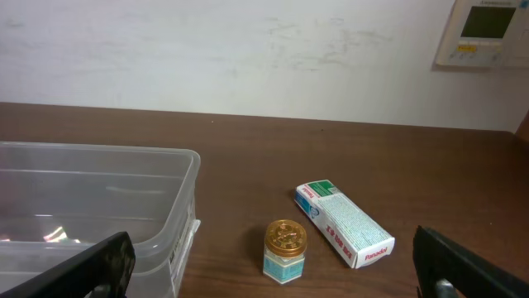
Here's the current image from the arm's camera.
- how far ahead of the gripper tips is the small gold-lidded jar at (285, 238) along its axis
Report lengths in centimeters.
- 12.0 cm.
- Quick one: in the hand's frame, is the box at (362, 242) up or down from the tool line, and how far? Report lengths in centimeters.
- 13.0 cm down.
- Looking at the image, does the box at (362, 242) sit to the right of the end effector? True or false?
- True.
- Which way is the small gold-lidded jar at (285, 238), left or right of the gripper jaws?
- Right.
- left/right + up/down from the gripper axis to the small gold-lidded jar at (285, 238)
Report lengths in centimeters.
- 2.1 cm to the right, then 10.8 cm down.
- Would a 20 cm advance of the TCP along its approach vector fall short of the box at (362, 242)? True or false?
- False.
